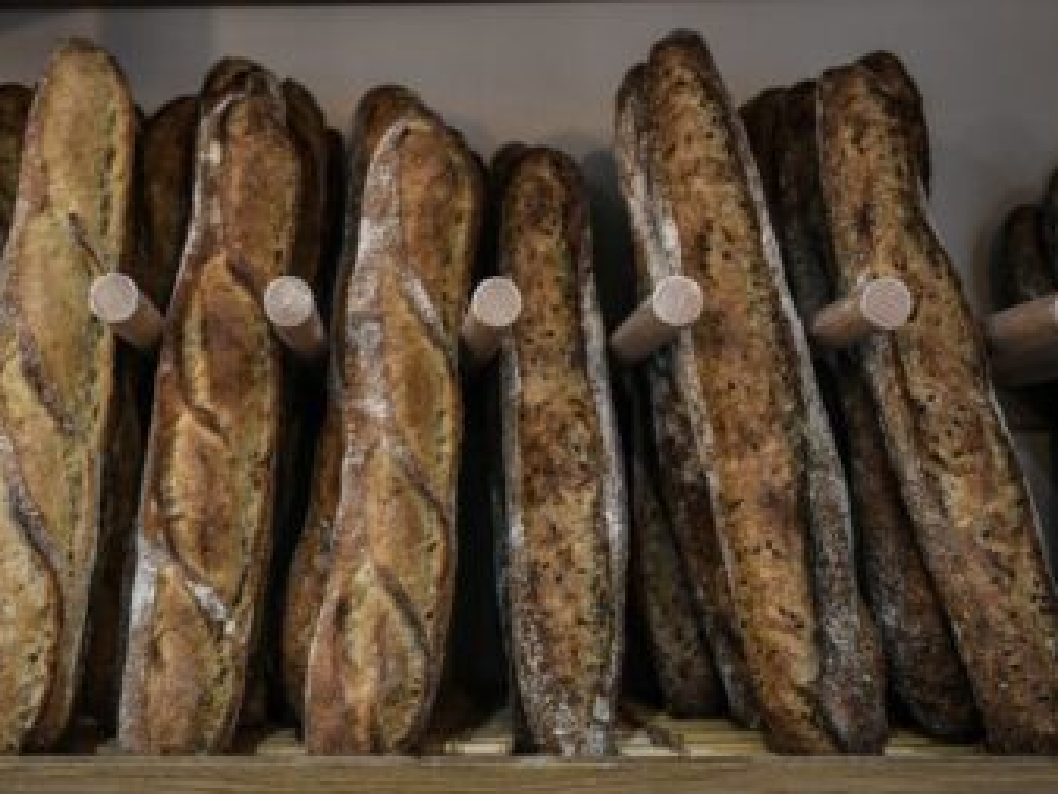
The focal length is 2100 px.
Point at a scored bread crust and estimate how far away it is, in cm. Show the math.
Pixel: (751, 412)
Opposite edges: (663, 42), (833, 751)
Apparent size = sqrt((833 - 663)^2 + (751 - 42)^2) = 729 px
Physical size: about 47.7 cm
Distance from the camera = focal length * physical size / apparent size = 2100 * 47.7 / 729 = 137.4 cm
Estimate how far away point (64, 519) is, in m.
1.34
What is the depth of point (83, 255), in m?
1.38
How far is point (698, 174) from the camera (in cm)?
140.1
